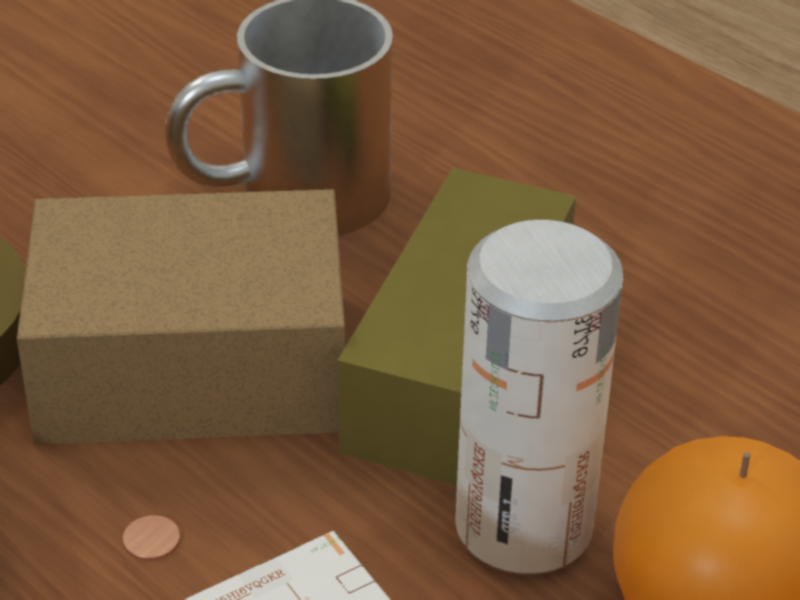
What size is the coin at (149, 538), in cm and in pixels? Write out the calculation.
Real span ≈ 2.1 cm
Opposite edges: (123, 538), (179, 538)
Apparent span = 179 − 123 = 56 px
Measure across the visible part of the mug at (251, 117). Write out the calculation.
Real span ≈ 10.0 cm
Opposite edges: (167, 117), (390, 117)
Apparent span = 390 − 167 = 223 px
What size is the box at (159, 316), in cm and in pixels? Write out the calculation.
Real span ≈ 12.5 cm
Opposite edges: (19, 322), (342, 309)
Apparent span = √((342 − 19)² + (322 − 309)²) = 323 px
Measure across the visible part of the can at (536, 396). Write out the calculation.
Real span ≈ 5.2 cm
Opposite edges: (461, 393), (608, 400)
Apparent span = √((608 − 461)² + (400 − 393)²) = 147 px
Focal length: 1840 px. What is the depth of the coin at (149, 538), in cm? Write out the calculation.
Depth = focal length × real span ÷ apparent span = 1840 × 2.1 ÷ 56 = 69.0 cm
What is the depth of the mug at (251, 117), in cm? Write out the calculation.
Depth = focal length × real span ÷ apparent span = 1840 × 10.0 ÷ 223 = 82.5 cm
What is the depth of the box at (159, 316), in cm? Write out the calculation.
Depth = focal length × real span ÷ apparent span = 1840 × 12.5 ÷ 323 = 71.2 cm
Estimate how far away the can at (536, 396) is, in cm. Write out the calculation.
Depth = focal length × real span ÷ apparent span = 1840 × 5.2 ÷ 147 = 65.1 cm
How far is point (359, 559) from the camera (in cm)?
70.0
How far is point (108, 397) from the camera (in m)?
0.729
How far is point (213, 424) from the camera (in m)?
0.743
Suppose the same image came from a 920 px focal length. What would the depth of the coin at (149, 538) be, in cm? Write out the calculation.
Depth = focal length × real span ÷ apparent span = 920 × 2.1 ÷ 56 = 34.5 cm
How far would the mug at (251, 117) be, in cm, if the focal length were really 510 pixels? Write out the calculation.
Depth = focal length × real span ÷ apparent span = 510 × 10.0 ÷ 223 = 22.9 cm
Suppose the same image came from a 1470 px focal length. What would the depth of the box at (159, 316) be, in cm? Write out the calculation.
Depth = focal length × real span ÷ apparent span = 1470 × 12.5 ÷ 323 = 56.9 cm
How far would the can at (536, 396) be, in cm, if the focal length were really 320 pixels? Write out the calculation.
Depth = focal length × real span ÷ apparent span = 320 × 5.2 ÷ 147 = 11.3 cm
